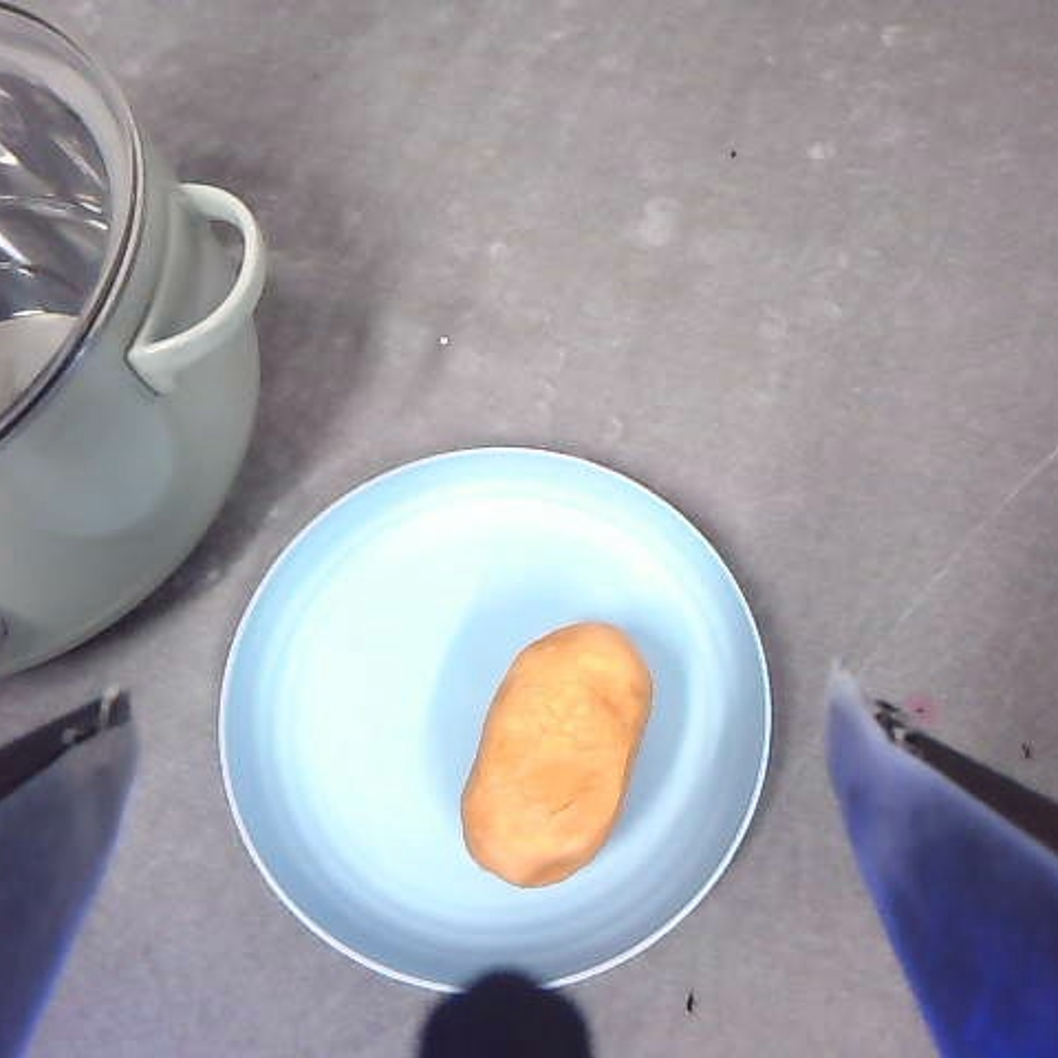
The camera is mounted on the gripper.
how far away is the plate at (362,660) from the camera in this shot Roughly 0.388 m.
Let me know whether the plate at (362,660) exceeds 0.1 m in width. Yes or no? yes
